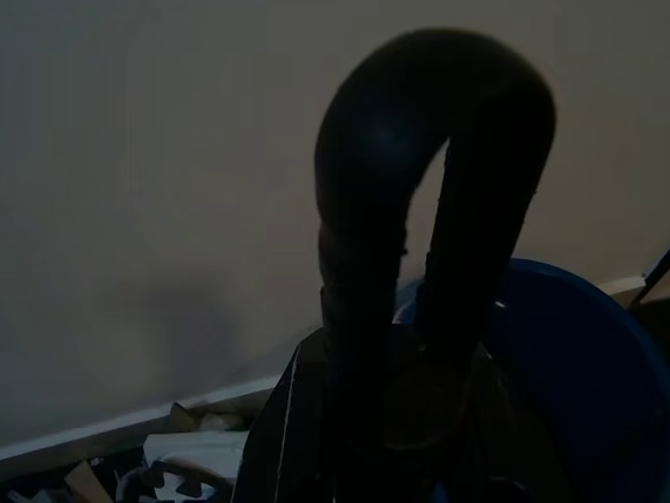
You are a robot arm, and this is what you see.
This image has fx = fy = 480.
<question>The surface at [197, 308] is how far from the camera? Tell me briefly.</question>
<answer>50.0 cm, roughly.</answer>
<question>How far off is the surface at [232, 170] from the surface at [640, 40]? Tell me briefly.</question>
<answer>Around 32.9 cm, point to point.</answer>
<question>How far would I have to move to get from the surface at [82, 93] to the surface at [58, 104] in a straight line? Tell me briefly.</question>
<answer>1.8 cm</answer>
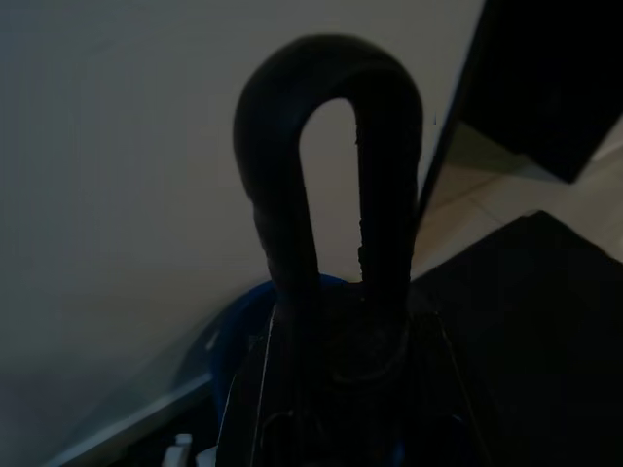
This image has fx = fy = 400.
<question>The surface at [80, 119] is how far from the camera? Tell me briefly.</question>
<answer>32.4 cm, roughly.</answer>
<question>How far off is the surface at [468, 397] from the surface at [227, 35]? Tell me briefly.</question>
<answer>Around 35.9 cm, point to point.</answer>
<question>How far would I have to move to get from the surface at [437, 361] to the surface at [80, 119] in a straight line? Tell me briefly.</question>
<answer>35.0 cm</answer>
